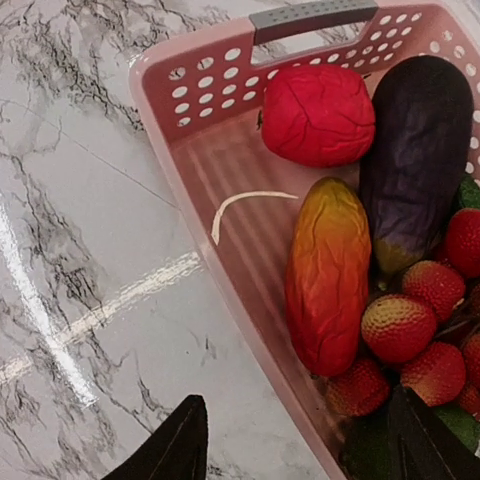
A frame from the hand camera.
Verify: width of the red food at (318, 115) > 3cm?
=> yes
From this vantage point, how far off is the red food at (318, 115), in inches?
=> The camera is 6.7in from the red food at (318, 115).
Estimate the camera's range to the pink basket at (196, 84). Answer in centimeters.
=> The depth is 16.2cm.
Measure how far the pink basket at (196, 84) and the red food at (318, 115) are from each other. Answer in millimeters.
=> Approximately 66mm.
